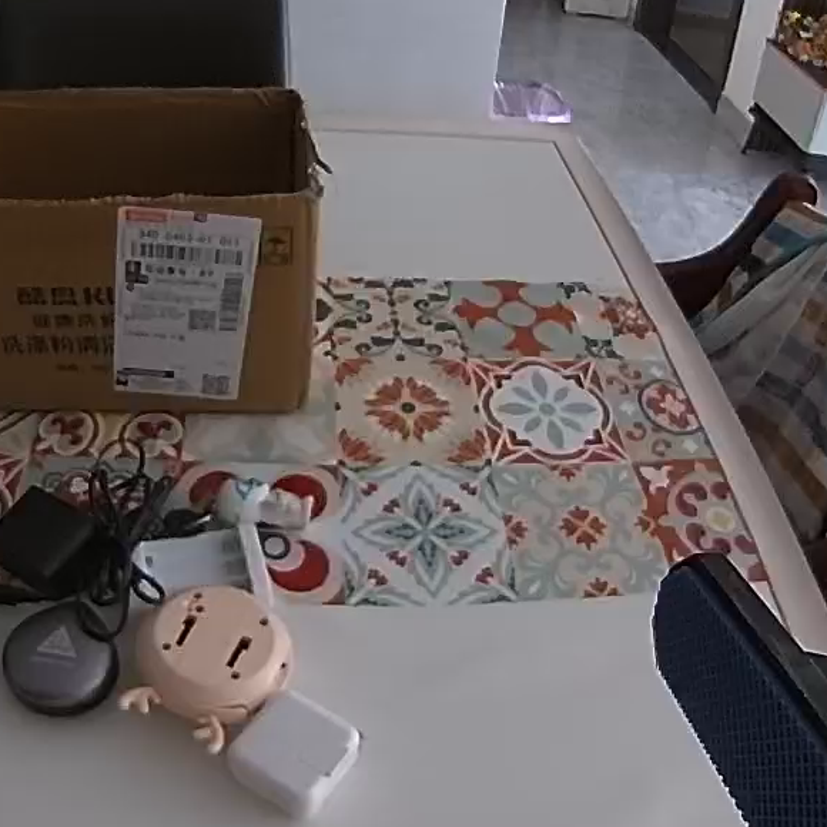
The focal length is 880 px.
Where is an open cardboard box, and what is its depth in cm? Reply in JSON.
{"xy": [121, 273], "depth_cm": 45.9}
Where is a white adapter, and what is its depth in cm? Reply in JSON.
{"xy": [295, 757], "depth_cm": 32.9}
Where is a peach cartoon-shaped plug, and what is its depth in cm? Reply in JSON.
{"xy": [214, 650], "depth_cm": 36.3}
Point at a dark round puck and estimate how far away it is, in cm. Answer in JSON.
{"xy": [57, 660], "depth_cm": 36.1}
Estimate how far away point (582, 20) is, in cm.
359.4
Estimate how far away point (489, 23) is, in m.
1.65
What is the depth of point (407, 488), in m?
0.49
